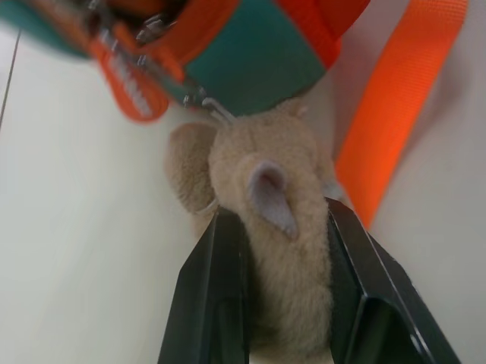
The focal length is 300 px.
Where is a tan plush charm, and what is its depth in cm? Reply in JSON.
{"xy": [266, 189], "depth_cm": 7.1}
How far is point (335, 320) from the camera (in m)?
0.07
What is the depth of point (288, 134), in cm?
8.7
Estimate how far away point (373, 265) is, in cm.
6.1
